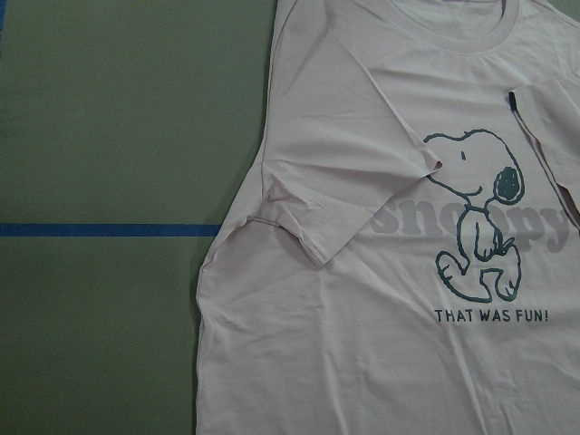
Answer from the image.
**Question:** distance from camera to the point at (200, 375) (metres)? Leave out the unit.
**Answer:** 0.310

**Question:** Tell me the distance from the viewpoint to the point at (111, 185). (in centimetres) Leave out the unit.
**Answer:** 33.4

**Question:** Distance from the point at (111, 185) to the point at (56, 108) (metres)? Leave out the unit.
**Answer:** 0.080

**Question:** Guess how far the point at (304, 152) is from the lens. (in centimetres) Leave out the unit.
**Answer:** 37.2

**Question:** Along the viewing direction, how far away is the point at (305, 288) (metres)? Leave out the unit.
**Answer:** 0.341

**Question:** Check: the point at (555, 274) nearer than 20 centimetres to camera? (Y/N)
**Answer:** N

